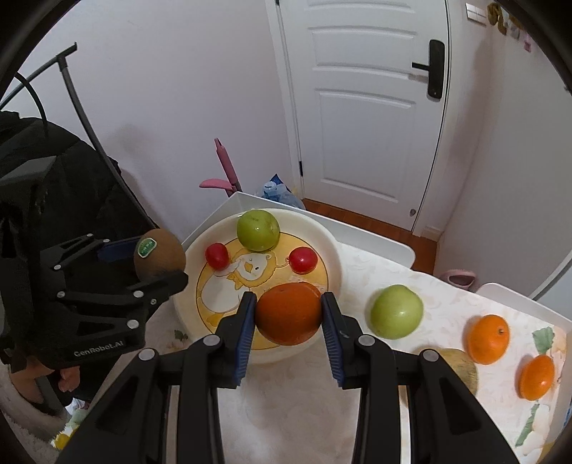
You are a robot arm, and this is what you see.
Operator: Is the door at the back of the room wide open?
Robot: No, it's shut.
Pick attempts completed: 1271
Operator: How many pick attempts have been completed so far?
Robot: 1271 pick attempts.
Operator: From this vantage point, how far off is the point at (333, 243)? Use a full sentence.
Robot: The camera sees the point at (333, 243) at a depth of 24.7cm.
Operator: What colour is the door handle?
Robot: Black.
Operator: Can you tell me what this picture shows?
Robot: Black gripper fingers hold a round orange fruit above a round wooden board on a white table, with more fruit-like items around and a white door behind.
